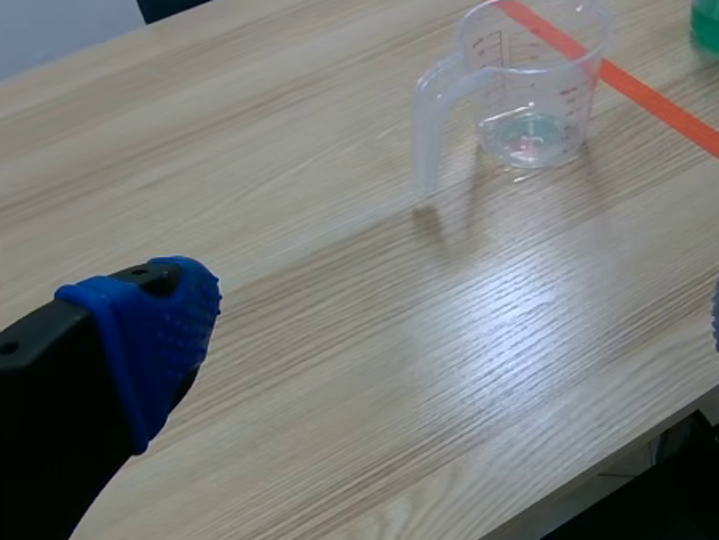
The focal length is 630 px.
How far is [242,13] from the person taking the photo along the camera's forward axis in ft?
2.07

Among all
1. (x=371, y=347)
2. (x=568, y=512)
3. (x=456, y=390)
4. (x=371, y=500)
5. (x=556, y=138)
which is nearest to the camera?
(x=371, y=500)

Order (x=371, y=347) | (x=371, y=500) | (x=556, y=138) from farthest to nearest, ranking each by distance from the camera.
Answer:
(x=556, y=138) → (x=371, y=347) → (x=371, y=500)

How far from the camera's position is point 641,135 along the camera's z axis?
1.342 feet

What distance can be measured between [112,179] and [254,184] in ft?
0.39

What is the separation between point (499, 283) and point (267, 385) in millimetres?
141

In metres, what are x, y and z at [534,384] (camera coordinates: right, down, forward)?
(0.089, 0.058, 0.312)

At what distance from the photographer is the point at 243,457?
1.057ft

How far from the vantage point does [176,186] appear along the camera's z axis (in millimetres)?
474

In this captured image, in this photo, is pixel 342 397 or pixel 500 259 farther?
pixel 500 259

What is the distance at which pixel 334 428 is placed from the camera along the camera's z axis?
321 millimetres

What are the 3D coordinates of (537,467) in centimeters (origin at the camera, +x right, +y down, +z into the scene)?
(8.2, 9.2, 28.6)

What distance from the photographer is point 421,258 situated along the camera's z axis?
15.01 inches

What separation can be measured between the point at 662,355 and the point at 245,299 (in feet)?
0.78

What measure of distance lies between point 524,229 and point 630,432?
140 mm

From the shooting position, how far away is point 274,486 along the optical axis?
309 mm

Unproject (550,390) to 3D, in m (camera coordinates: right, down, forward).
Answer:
(0.096, 0.061, 0.308)

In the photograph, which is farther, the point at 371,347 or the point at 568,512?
the point at 568,512

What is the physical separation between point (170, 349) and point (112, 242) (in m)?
0.38

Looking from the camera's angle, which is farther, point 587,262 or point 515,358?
point 587,262

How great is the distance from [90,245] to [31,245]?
47 millimetres

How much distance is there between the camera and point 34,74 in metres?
0.63

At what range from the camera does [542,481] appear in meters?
0.28
